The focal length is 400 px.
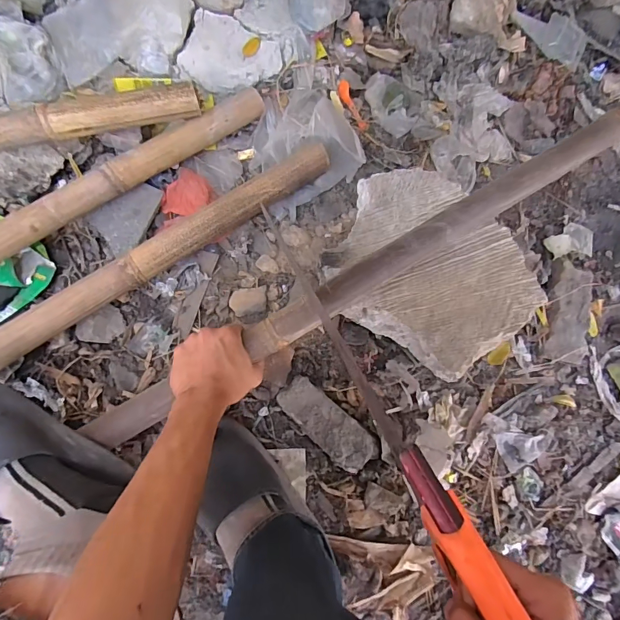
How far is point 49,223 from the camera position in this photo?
0.55 metres

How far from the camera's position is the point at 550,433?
63.5cm

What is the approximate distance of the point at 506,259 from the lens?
0.59 m

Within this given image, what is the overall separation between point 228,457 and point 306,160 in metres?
0.43

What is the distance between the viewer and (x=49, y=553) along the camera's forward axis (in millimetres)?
367

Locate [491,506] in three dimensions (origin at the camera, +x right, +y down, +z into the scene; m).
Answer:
(0.277, 0.299, 0.615)

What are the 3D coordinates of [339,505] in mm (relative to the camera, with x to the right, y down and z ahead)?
(42, 280, 578)

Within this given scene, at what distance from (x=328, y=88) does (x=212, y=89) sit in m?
0.19

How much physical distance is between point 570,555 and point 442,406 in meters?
0.31

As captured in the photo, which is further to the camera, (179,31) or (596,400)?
(596,400)

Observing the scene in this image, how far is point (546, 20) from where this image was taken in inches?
28.29

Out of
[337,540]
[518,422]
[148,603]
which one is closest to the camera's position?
[148,603]

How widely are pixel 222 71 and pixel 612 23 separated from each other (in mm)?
725

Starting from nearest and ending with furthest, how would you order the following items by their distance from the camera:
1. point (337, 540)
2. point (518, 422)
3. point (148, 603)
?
point (148, 603), point (337, 540), point (518, 422)

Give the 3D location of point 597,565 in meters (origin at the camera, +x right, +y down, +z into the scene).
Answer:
(0.444, 0.395, 0.625)

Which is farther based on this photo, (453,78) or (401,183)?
(453,78)

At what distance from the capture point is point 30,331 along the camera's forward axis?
1.702 feet

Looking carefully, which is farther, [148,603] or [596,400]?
[596,400]

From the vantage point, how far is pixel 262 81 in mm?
644

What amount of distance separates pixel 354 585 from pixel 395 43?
0.86m

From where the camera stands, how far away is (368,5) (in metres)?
0.68

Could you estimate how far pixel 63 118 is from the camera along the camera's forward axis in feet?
1.78

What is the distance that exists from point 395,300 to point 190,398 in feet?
0.96
